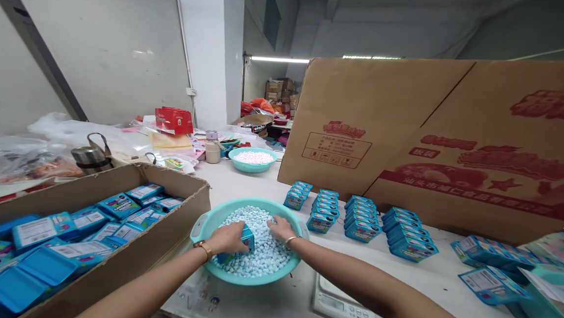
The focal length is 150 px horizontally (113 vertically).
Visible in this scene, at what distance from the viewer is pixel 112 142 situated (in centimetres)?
63.6

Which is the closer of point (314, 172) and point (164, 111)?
point (314, 172)

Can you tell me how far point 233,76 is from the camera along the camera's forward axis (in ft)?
5.09

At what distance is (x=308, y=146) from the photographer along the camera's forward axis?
0.71 meters

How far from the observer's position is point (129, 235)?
0.32 meters

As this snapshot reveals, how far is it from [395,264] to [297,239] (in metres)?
0.39

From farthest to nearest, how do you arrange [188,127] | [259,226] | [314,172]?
1. [188,127]
2. [314,172]
3. [259,226]

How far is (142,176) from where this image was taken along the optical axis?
1.818 ft

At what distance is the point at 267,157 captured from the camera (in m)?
1.03

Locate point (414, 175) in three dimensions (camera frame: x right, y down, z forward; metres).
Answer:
(0.501, 0.084, 0.635)

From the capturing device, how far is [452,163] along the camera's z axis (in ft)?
1.91

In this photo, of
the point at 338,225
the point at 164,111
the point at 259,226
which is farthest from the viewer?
the point at 164,111

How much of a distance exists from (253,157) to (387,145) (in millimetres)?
722

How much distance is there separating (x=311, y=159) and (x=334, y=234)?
0.41m

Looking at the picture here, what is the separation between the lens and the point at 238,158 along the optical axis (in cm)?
100.1

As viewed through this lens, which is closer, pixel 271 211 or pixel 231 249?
pixel 231 249

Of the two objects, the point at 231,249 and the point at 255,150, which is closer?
the point at 231,249

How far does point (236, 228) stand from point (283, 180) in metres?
0.50

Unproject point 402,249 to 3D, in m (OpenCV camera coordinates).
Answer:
(0.395, 0.394, 0.525)

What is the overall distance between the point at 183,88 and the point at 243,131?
31.20 inches

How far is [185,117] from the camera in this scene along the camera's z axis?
95.2cm

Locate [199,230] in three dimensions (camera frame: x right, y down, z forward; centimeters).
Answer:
(-22.7, 26.1, 38.6)

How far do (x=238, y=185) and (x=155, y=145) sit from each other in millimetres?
613
